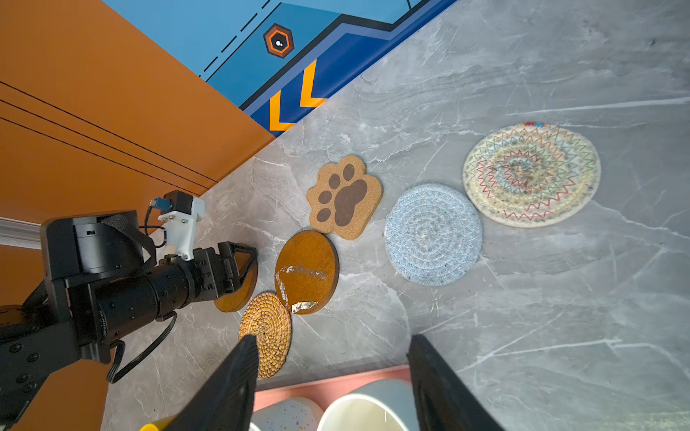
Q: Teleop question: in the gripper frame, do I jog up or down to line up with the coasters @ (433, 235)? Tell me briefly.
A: The gripper should go down.
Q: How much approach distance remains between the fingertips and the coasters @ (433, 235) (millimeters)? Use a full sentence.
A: Ignoring sideways offset, the coasters @ (433, 235) is ahead of the fingertips along the tool axis by 163 millimeters.
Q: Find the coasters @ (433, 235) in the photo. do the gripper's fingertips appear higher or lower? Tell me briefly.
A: In the photo, the gripper's fingertips appear lower than the coasters @ (433, 235).
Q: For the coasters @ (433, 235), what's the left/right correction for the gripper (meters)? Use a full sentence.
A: Seen from the wrist camera, the coasters @ (433, 235) is offset from the fingertips by 0.109 meters to the right.
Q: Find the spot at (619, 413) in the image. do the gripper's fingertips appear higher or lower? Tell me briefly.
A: The gripper's fingertips are higher in the image.
